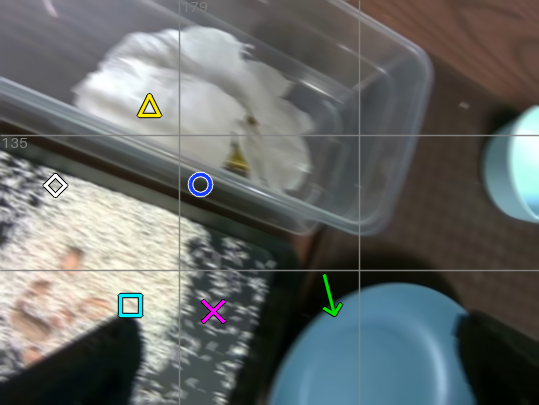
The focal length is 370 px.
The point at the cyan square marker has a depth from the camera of 27.2 cm.
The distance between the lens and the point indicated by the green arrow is 28.1 cm.
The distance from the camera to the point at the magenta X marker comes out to 28.6 cm.
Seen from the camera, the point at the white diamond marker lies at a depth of 26.8 cm.
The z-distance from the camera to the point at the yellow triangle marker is 22.1 cm.
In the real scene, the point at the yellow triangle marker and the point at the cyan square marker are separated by 14.5 cm, point to point.
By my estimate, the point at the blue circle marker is 28.7 cm from the camera.
